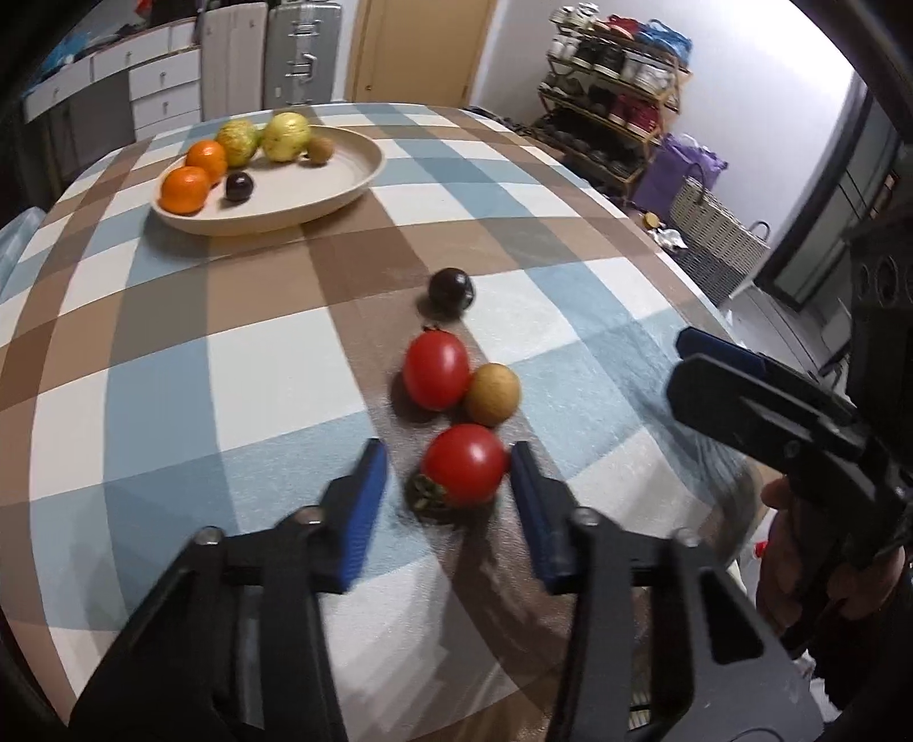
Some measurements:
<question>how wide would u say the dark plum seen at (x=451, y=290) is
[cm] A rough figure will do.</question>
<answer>3</answer>
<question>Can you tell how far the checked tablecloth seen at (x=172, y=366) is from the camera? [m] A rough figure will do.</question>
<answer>0.15</answer>
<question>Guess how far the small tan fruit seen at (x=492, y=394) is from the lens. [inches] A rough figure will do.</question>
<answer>6</answer>
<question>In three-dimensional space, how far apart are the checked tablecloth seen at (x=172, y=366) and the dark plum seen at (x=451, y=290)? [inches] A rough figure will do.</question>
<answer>7</answer>
